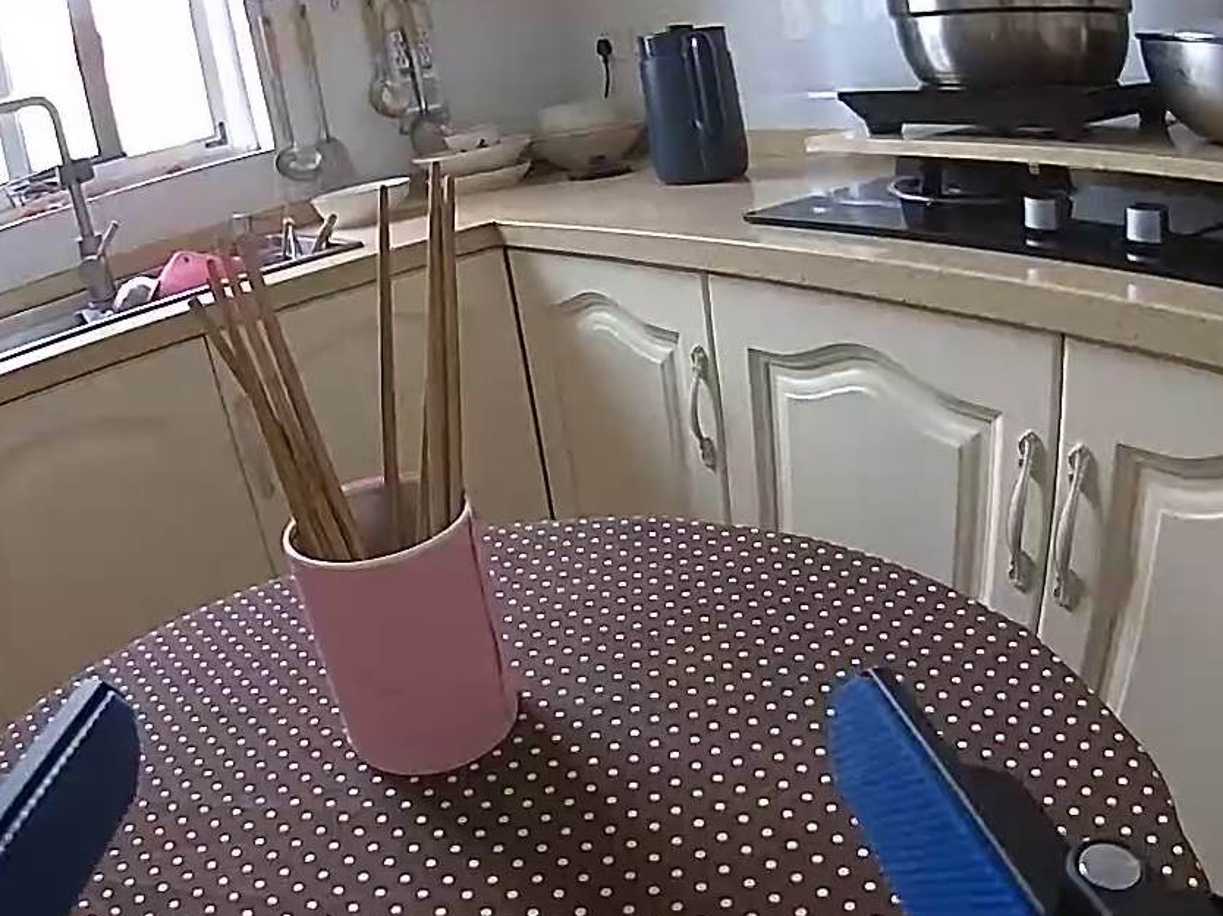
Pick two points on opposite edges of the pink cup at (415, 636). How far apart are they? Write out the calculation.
Real span ≈ 7.7 cm
Edge pixels: (322, 661), (495, 616)
Span in pixels = √((495 - 322)² + (661 - 616)²) = 179 px
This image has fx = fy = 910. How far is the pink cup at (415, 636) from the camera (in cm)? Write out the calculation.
Distance = focal length · real span / span in pixels = 910 · 7.7 / 179 = 39.1 cm
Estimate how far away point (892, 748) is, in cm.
9.3
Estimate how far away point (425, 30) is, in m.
1.714
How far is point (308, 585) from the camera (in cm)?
36.2
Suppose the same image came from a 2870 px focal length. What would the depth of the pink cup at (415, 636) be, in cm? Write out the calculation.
Distance = focal length · real span / span in pixels = 2870 · 7.7 / 179 = 123.5 cm
